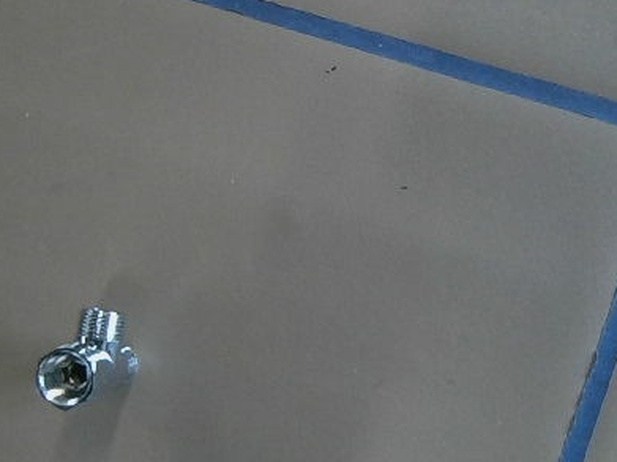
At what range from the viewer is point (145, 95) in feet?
1.16

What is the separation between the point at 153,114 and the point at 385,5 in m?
0.12

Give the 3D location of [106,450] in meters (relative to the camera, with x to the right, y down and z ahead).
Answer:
(-0.096, 0.104, 0.342)

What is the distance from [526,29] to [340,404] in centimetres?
19.2

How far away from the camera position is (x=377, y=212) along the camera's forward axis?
0.34 meters

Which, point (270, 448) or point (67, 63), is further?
point (67, 63)

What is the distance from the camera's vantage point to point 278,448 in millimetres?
334

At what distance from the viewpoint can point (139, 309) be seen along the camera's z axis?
34.6 centimetres

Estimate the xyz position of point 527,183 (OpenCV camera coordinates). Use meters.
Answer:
(0.100, -0.021, 0.333)

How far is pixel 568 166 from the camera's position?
331 millimetres

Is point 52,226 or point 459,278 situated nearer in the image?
point 459,278

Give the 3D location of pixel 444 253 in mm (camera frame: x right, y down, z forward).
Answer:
(62, 10, 334)

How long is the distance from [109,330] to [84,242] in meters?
0.06

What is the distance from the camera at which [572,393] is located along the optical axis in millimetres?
323

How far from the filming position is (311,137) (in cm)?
34.5

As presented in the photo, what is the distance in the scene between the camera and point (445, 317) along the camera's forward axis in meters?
0.33

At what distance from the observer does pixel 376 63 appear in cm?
34.5

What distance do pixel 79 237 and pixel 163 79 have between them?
0.09 metres

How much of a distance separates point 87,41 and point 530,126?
21.3 cm

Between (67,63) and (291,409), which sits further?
(67,63)

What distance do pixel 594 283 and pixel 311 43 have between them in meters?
0.17
